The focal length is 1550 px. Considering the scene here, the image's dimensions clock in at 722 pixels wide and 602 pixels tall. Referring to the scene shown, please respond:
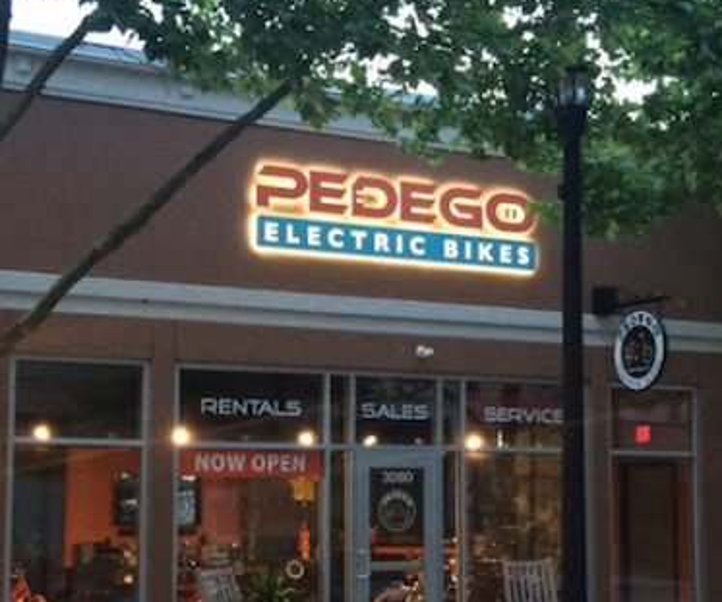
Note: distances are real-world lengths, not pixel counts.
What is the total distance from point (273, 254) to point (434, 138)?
220cm

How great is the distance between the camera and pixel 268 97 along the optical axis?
10083 mm

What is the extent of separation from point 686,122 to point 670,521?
228 inches

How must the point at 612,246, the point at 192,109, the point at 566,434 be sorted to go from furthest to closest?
the point at 612,246 > the point at 192,109 > the point at 566,434

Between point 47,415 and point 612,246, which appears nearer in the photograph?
point 47,415

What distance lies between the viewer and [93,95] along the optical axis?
1397cm

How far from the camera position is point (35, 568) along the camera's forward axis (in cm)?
1357

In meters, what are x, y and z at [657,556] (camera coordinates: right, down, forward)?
(3.23, 2.79, 17.31)

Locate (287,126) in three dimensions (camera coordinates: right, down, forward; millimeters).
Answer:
(-709, -1681, 14924)

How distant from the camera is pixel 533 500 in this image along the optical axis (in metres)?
16.3

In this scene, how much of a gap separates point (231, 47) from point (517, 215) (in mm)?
6622

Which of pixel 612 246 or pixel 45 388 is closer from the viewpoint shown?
pixel 45 388

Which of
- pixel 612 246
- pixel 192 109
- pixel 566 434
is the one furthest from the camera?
pixel 612 246

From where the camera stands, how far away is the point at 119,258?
14.0 metres

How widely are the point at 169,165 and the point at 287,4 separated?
5117 mm

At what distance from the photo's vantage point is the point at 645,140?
13.7m

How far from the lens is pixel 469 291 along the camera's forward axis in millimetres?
15971

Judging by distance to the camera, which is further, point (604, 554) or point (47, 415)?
point (604, 554)

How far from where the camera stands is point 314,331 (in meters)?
15.0

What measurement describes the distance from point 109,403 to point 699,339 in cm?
712

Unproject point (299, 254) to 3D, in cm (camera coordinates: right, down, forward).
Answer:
(-60, -45, 1498)

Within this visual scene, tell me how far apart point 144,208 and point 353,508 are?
20.5 ft

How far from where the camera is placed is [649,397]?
57.4 feet
